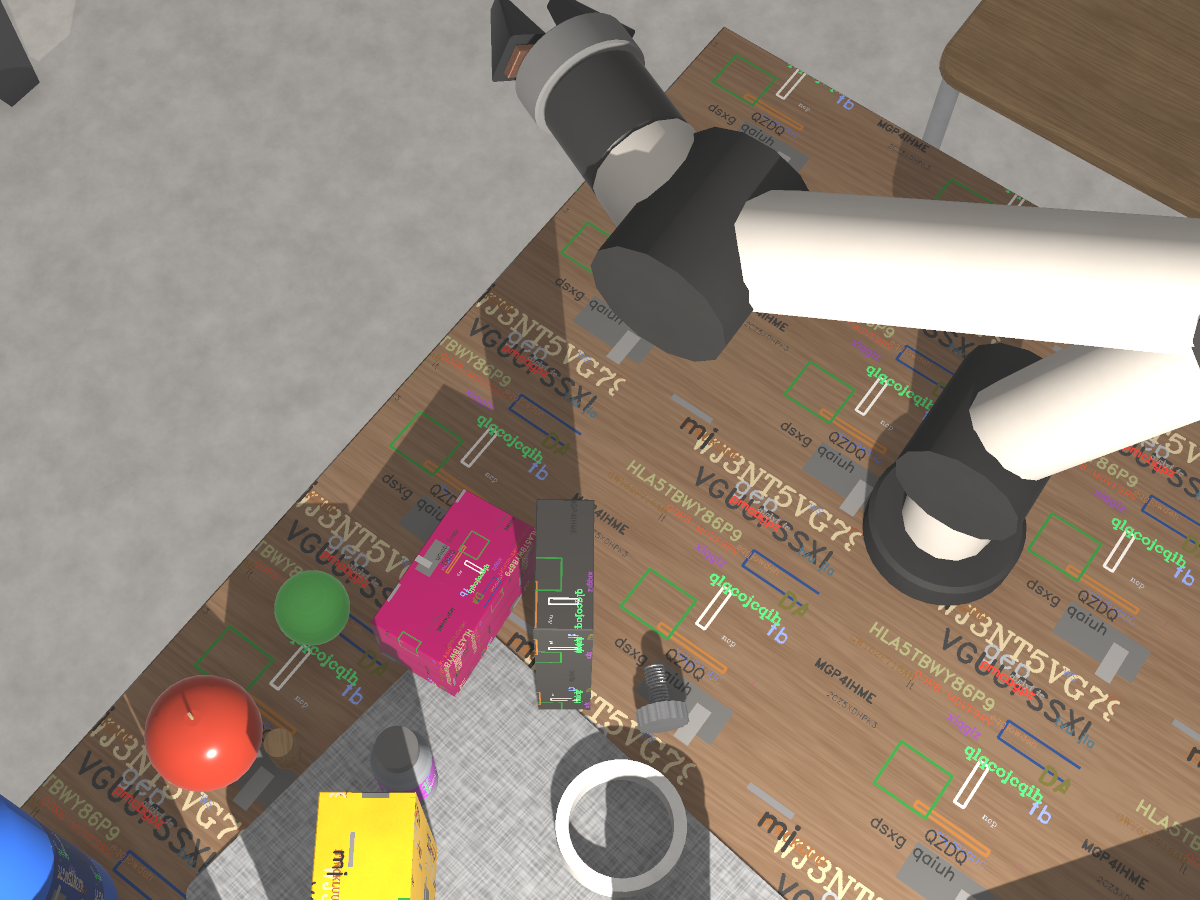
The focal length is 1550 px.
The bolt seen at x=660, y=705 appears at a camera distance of 114.3 centimetres.
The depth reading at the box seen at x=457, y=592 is 113.9 centimetres.
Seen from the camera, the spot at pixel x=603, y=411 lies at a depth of 128.9 centimetres.
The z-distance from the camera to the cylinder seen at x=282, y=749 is 112.4 centimetres.
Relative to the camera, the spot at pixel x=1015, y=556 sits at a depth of 120.2 centimetres.
